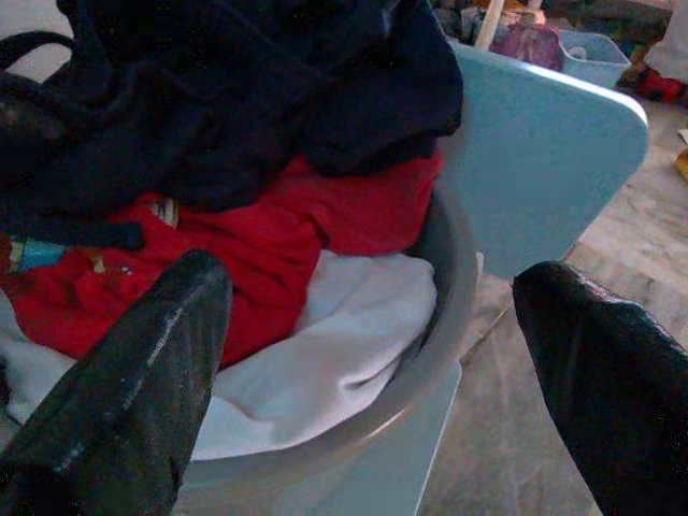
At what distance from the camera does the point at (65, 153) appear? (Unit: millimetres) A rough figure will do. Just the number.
208
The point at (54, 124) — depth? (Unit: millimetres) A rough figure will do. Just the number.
199
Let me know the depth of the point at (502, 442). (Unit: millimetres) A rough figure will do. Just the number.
801
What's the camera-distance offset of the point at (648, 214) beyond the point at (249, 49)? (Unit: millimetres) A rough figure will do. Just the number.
970
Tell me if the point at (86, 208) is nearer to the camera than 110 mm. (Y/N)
N
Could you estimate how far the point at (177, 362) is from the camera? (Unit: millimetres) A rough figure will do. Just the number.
71
